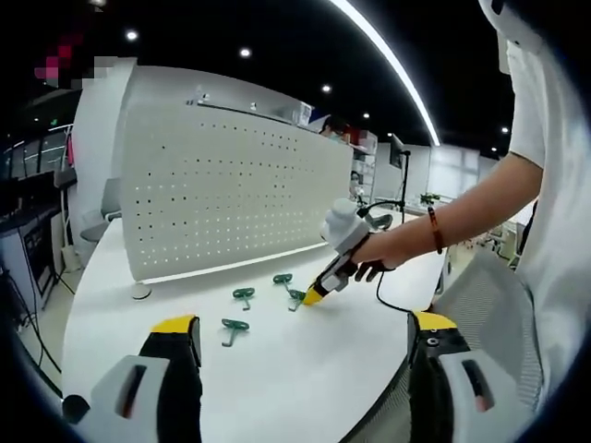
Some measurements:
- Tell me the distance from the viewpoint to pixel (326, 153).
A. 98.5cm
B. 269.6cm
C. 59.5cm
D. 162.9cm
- C
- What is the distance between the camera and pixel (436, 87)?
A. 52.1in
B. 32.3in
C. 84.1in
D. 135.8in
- C
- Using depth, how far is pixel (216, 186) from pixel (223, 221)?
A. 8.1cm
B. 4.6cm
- A
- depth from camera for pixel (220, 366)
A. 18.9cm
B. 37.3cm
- A
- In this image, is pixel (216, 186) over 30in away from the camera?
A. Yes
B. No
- B
